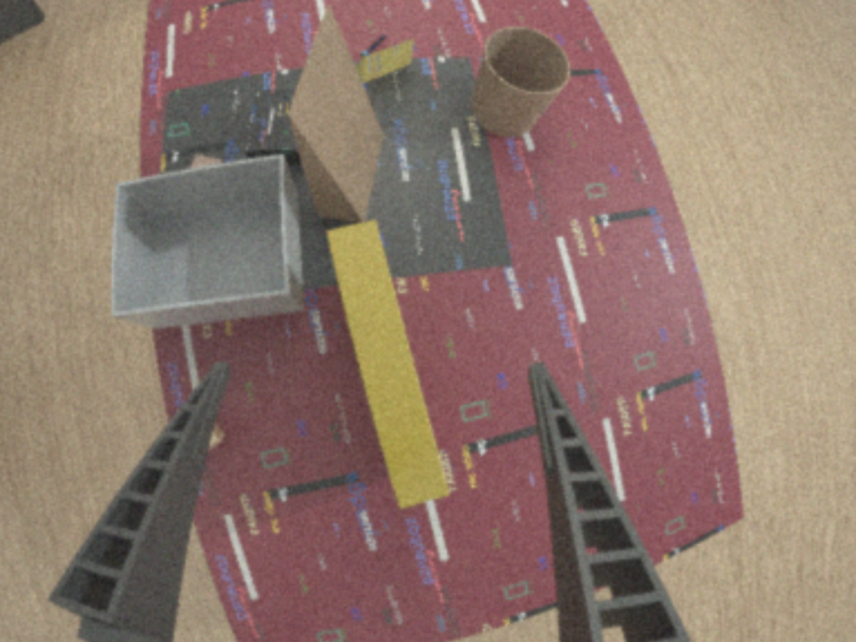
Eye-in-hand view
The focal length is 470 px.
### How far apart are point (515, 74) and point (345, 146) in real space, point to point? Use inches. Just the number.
9.8

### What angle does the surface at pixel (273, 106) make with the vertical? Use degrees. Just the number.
90

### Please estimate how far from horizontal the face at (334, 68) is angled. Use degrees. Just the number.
76

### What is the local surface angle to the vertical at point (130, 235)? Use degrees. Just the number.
0

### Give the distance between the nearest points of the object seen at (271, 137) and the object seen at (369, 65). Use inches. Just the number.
2.6

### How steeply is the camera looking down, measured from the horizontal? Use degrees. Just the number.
80

